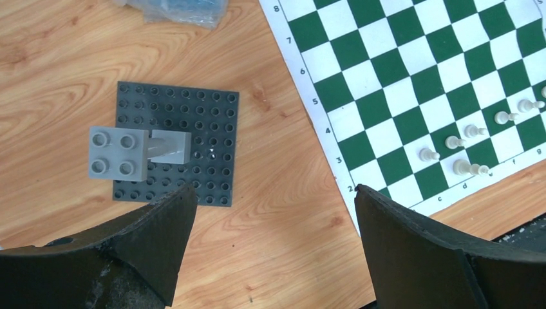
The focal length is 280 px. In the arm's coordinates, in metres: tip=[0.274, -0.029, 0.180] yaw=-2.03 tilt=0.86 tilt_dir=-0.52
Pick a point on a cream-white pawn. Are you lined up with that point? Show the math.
Cream-white pawn: pixel (463, 167)
Going straight down, the gripper lands at: (265, 167)
Gap right in the image ≈ 0.239 m
Gap up in the image ≈ 0.001 m
Image right, in the arm's axes = (cos(yaw), sin(yaw)) = (cos(-2.03), sin(-2.03)) = (-0.443, -0.896)
Image up, in the arm's axes = (-sin(yaw), cos(yaw)) = (0.896, -0.443)
Move = gap right × image right + gap up × image up = 0.239 × (-0.443, -0.896) + 0.001 × (0.896, -0.443) = (-0.105, -0.215) m
New position = tip + move = (0.274, -0.029) + (-0.105, -0.215) = (0.169, -0.244) m
Distance to move = √((-0.105)² + (-0.215)²) = 0.239 m
Lined up (within 0.02 m)? 0.239 ≥ 0.02, so no
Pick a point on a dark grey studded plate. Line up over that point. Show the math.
Dark grey studded plate: pixel (196, 111)
Going straight down, the gripper lands at: (265, 167)
Gap right in the image ≈ -0.075 m
Gap up in the image ≈ 0.061 m
Image right, in the arm's axes = (cos(yaw), sin(yaw)) = (cos(-2.03), sin(-2.03)) = (-0.443, -0.896)
Image up, in the arm's axes = (-sin(yaw), cos(yaw)) = (0.896, -0.443)
Move = gap right × image right + gap up × image up = -0.075 × (-0.443, -0.896) + 0.061 × (0.896, -0.443) = (0.088, 0.040) m
New position = tip + move = (0.274, -0.029) + (0.088, 0.040) = (0.362, 0.011) m
Distance to move = √(0.088² + 0.040²) = 0.097 m
Lined up already (within 0.02 m)? 0.097 ≥ 0.02, so no
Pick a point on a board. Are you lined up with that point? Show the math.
Board: pixel (408, 67)
Going straight down, the gripper lands at: (265, 167)
Gap right in the image ≈ 0.169 m
Gap up in the image ≈ 0.119 m
Image right, in the arm's axes = (cos(yaw), sin(yaw)) = (cos(-2.03), sin(-2.03)) = (-0.443, -0.896)
Image up, in the arm's axes = (-sin(yaw), cos(yaw)) = (0.896, -0.443)
Move = gap right × image right + gap up × image up = 0.169 × (-0.443, -0.896) + 0.119 × (0.896, -0.443) = (0.032, -0.204) m
New position = tip + move = (0.274, -0.029) + (0.032, -0.204) = (0.306, -0.233) m
Distance to move = √(0.032² + (-0.204)²) = 0.206 m
Lined up (within 0.02 m)? 0.206 ≥ 0.02, so no
